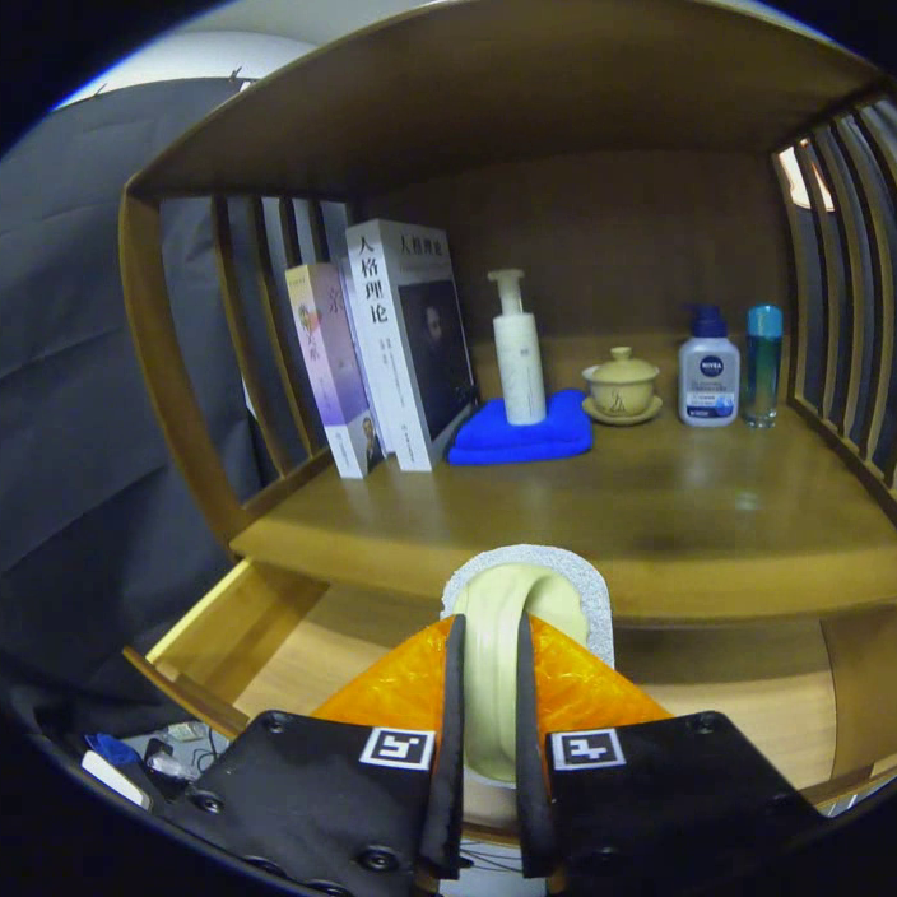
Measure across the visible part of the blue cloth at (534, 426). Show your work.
Real span: about 12.8 cm
Endpoints: (456, 437), (590, 420)
Span in pixels = sqrt((590 - 456)^2 + (437 - 420)^2) = 135 px
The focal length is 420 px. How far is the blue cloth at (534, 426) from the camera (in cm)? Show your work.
Depth = focal length * real span / span in pixels = 420 * 12.8 / 135 = 39.8 cm
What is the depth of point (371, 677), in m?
0.091
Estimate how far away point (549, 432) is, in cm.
37.7
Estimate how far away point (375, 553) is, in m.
0.279
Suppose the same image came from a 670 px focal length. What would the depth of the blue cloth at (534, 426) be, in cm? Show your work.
Depth = focal length * real span / span in pixels = 670 * 12.8 / 135 = 63.5 cm
